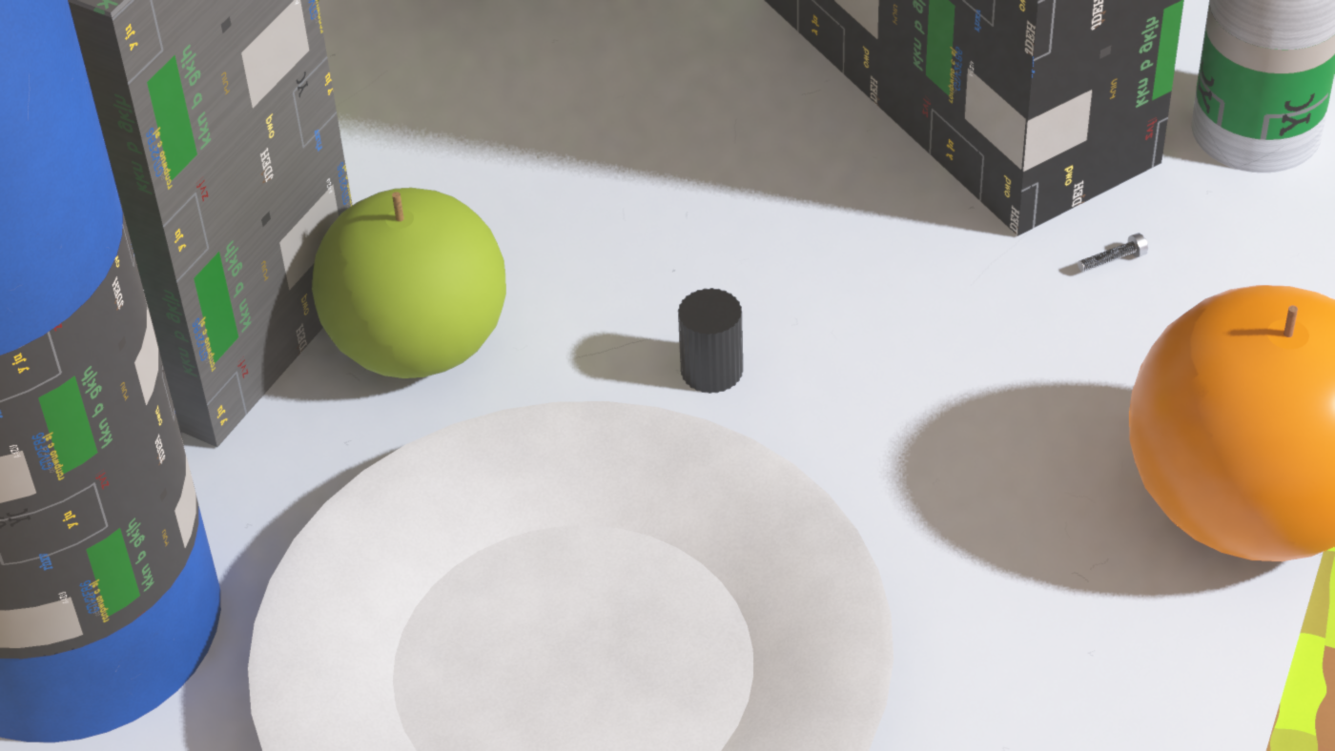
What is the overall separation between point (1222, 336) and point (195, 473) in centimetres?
31.2

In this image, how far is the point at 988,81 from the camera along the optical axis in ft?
2.77

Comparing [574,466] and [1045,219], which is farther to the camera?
[1045,219]

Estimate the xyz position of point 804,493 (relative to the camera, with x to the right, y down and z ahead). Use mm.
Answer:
(40, 35, 782)

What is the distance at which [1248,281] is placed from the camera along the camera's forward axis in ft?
2.81

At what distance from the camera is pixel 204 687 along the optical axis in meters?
0.76

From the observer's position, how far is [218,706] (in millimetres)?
756

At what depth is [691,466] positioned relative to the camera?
0.79m

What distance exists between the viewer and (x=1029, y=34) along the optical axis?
2.660ft

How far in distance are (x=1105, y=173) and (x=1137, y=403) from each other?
0.14m

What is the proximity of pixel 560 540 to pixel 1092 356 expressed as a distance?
0.18 m

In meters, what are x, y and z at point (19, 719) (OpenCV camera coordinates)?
(-0.181, 0.096, 0.742)

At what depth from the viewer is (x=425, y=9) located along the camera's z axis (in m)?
0.96

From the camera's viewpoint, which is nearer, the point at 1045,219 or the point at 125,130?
the point at 125,130

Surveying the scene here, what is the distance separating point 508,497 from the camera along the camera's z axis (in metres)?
0.79

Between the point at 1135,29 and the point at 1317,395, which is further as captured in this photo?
the point at 1135,29

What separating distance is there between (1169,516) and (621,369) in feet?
0.59
